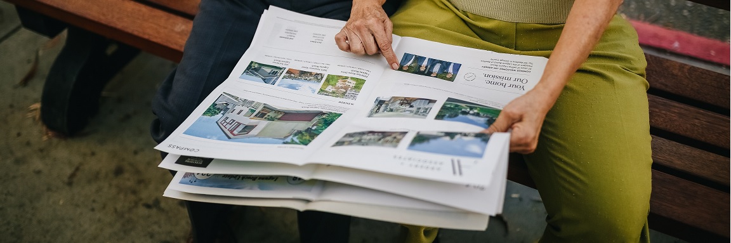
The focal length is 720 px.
**Sanity check: how long is the open magazine near (357,104) really?**
0.55 m.

**Which is further into the scene, the bench leg near (80,79) or the open magazine near (357,104)?**
The bench leg.

